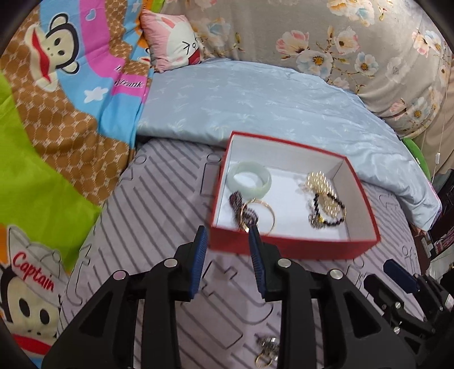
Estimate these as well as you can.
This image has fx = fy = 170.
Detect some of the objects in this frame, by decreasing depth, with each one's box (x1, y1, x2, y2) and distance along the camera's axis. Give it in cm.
- light blue quilt: [137, 59, 441, 230]; 40.5 cm
- red and white box: [210, 132, 380, 260]; 31.4 cm
- pale jade bangle: [226, 162, 272, 201]; 26.0 cm
- dark brown bead bracelet: [229, 191, 258, 228]; 24.3 cm

